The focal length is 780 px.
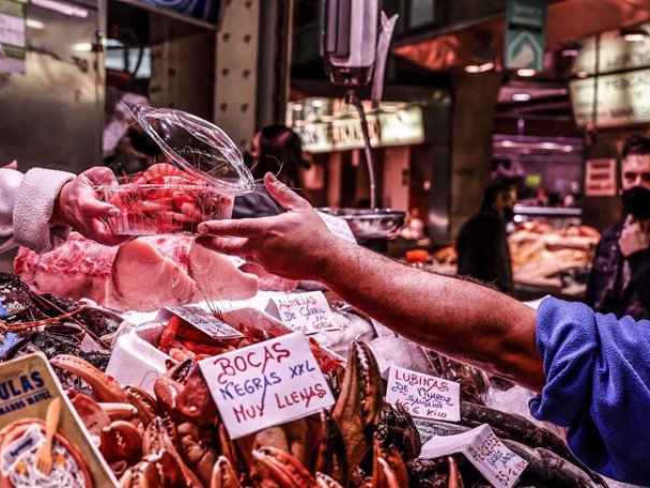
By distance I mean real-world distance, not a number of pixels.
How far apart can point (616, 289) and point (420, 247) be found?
5.08 meters

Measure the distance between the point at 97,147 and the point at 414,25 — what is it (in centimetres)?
515

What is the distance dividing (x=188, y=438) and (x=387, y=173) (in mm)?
13667

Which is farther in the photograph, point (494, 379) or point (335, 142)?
point (335, 142)

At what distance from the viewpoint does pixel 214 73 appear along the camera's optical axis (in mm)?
5178

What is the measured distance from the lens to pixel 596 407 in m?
1.38

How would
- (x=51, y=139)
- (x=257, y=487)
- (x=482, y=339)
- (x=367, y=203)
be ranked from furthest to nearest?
(x=367, y=203) → (x=51, y=139) → (x=482, y=339) → (x=257, y=487)

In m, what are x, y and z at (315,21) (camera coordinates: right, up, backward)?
(-0.15, 3.62, -12.67)

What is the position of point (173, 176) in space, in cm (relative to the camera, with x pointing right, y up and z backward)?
(-33, 15, -169)

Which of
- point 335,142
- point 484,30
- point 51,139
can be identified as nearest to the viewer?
point 51,139

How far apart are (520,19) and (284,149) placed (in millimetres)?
3757

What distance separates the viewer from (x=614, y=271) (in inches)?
181

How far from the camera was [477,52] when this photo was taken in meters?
8.04

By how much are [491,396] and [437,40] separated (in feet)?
21.6

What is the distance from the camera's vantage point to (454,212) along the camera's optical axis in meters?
11.7

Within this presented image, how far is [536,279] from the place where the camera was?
7.65 meters

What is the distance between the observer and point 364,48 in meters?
2.94

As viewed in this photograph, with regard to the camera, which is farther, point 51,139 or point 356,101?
point 51,139

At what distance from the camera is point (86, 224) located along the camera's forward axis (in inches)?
64.2

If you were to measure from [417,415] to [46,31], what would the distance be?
122 inches

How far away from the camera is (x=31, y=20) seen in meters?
3.79

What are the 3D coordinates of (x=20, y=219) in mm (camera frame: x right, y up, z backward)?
(-676, 53, -1723)

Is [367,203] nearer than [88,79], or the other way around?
[88,79]
